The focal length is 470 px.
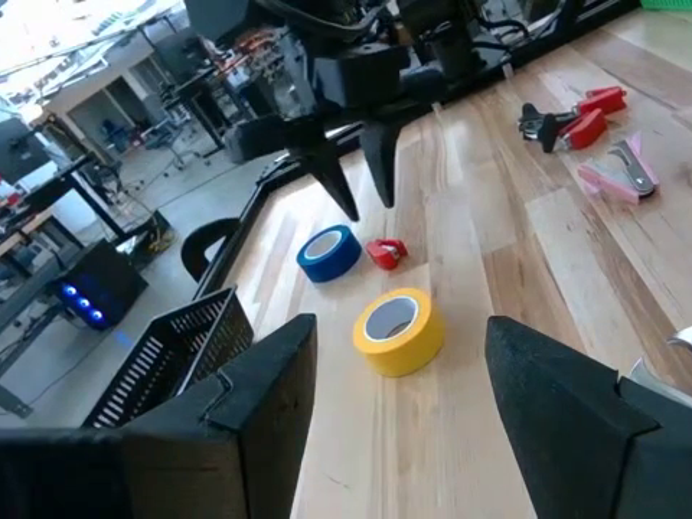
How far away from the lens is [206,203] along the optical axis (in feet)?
14.333

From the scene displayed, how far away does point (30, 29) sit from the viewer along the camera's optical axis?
4.271 meters

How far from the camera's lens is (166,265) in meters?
3.860

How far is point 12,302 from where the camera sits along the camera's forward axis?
10.374 feet

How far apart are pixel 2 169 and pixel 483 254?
3.997m

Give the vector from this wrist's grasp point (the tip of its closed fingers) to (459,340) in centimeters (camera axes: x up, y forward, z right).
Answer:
(-3.4, 19.7, 6.0)

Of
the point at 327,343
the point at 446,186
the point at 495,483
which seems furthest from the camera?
the point at 446,186

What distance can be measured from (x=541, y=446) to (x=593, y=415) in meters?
0.019

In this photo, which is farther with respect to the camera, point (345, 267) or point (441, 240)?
point (345, 267)

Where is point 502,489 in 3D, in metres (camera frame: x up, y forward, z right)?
(-0.109, 0.216, 0.074)

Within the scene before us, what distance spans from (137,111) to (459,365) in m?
5.141

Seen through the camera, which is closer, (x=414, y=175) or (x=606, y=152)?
(x=606, y=152)

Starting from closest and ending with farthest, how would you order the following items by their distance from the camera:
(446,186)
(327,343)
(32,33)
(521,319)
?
(521,319), (327,343), (446,186), (32,33)

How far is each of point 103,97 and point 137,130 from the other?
1.338 ft

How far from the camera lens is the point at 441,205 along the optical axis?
1.496ft

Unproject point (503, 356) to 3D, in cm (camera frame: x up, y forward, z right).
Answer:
(-2.0, 9.5, 3.3)

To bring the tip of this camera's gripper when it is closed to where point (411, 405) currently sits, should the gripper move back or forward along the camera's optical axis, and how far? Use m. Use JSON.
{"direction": "forward", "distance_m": 0.176}

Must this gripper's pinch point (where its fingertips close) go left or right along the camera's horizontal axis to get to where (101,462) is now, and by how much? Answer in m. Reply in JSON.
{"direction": "left", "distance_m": 0.034}

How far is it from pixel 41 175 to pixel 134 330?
1.500 metres

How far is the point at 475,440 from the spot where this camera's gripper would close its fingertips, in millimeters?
164

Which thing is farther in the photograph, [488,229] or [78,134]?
[78,134]

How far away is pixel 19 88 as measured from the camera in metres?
4.198

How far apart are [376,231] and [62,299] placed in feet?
11.499

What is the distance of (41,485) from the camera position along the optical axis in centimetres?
3.6

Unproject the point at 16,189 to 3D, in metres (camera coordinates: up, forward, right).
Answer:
(0.508, 3.489, -2.393)

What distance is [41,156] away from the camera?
3.639m

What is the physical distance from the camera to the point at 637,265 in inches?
10.74
